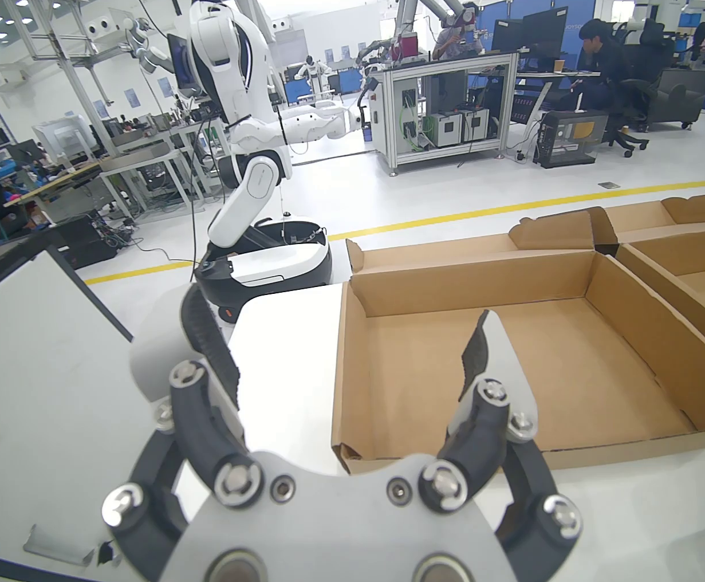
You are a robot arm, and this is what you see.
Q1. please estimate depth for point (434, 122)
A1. Approx. 278.4 cm.

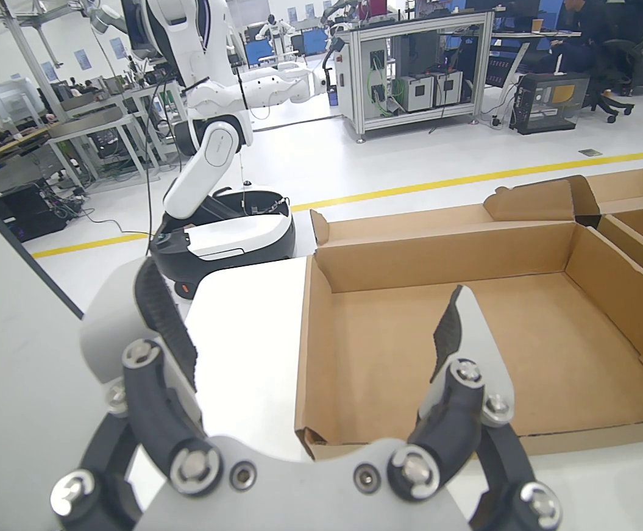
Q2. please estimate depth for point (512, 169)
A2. Approx. 213.8 cm.

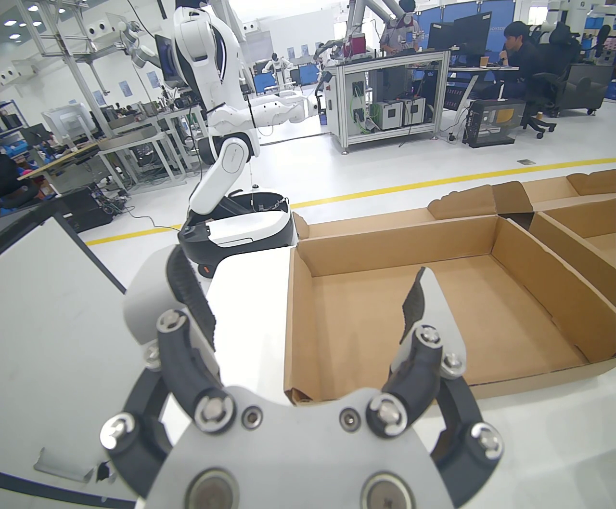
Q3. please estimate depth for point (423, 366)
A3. Approx. 7.3 cm.

